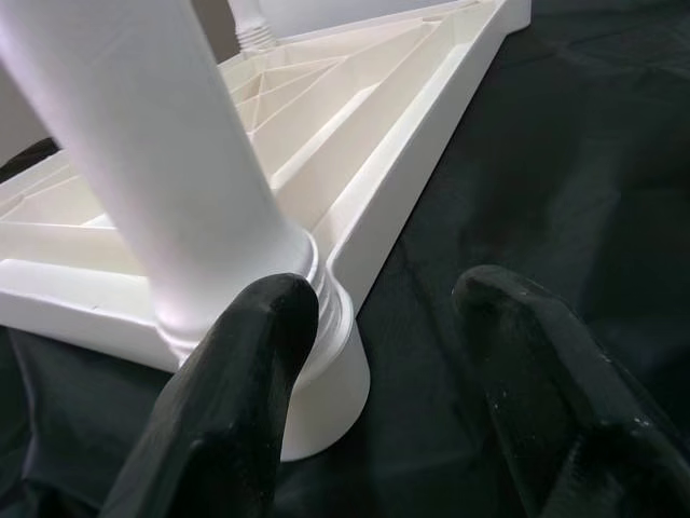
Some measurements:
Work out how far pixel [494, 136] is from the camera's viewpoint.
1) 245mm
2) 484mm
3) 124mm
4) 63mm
1) 245mm
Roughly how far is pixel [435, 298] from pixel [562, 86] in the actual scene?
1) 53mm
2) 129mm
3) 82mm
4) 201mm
4) 201mm
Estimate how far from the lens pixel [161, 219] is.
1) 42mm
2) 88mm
2) 88mm
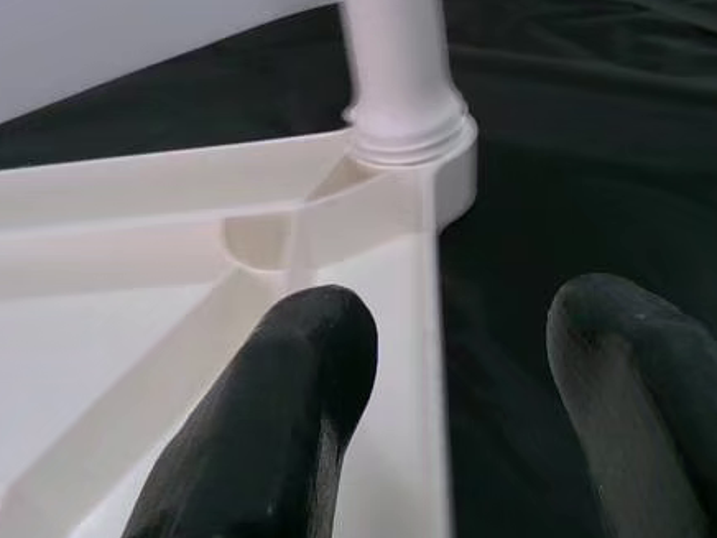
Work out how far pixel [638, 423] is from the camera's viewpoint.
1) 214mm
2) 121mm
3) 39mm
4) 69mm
4) 69mm
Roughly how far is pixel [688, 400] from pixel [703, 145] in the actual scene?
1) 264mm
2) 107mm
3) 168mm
1) 264mm
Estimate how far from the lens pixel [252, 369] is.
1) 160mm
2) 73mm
2) 73mm
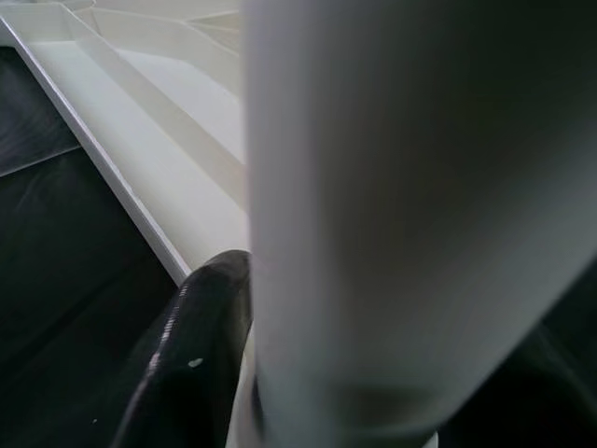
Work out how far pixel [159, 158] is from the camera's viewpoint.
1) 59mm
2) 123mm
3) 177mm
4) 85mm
3) 177mm
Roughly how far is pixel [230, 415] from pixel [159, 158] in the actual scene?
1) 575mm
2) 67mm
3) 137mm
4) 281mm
3) 137mm
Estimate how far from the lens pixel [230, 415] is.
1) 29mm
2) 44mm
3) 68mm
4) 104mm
3) 68mm
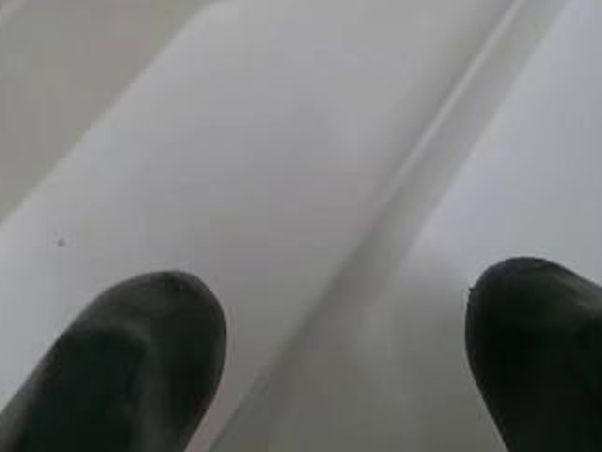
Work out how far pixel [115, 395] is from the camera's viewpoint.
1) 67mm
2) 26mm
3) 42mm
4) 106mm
1) 67mm
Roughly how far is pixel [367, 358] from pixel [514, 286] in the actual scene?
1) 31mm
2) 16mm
1) 31mm
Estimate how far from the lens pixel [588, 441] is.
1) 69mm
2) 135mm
1) 69mm
